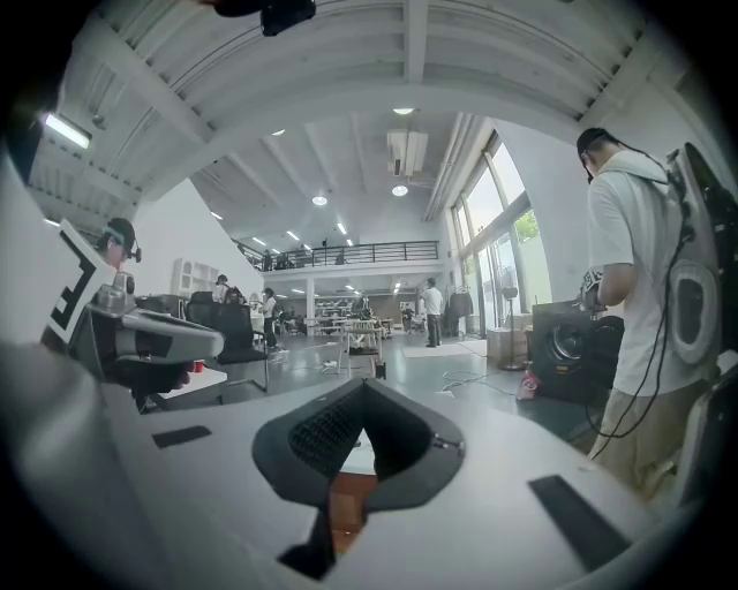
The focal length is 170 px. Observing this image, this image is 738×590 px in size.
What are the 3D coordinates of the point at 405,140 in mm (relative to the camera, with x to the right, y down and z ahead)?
(890, -3710, 3386)

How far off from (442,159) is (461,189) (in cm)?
103.9

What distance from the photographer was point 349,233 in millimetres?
6578

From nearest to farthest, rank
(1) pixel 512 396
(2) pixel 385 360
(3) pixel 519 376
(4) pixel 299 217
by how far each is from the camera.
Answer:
(1) pixel 512 396 → (3) pixel 519 376 → (2) pixel 385 360 → (4) pixel 299 217

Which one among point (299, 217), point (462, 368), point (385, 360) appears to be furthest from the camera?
point (299, 217)

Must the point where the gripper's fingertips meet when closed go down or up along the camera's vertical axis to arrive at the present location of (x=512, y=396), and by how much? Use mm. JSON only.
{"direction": "down", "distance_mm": 928}

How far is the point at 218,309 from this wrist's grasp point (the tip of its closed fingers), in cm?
243.4

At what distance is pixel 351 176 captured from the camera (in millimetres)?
5259

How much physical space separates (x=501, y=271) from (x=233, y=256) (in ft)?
21.167

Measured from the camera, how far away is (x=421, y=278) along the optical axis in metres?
6.258

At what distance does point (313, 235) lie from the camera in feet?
22.233

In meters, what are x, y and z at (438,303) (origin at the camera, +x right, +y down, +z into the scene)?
(1.571, 0.244, 3.746)

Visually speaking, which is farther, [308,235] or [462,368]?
[308,235]

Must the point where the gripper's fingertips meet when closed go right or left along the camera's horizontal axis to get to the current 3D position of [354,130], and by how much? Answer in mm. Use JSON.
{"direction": "left", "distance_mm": 352}

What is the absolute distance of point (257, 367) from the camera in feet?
8.027

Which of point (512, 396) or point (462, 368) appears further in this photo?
point (462, 368)

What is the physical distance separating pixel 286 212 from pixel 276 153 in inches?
106.07

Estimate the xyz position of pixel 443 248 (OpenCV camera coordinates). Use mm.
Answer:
(2536, -1510, 5561)

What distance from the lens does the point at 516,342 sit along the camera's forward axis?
6.619 feet

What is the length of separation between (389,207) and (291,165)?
374.9 centimetres

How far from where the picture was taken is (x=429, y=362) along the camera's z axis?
260.2 cm

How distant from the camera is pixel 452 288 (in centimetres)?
503.9

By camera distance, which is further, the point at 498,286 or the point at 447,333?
the point at 447,333

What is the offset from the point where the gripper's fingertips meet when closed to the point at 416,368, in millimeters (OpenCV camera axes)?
(710, 1049, 2275)

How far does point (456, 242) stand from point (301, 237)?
5.863 metres

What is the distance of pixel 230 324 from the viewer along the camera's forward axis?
1725 mm

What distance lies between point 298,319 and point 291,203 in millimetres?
4607
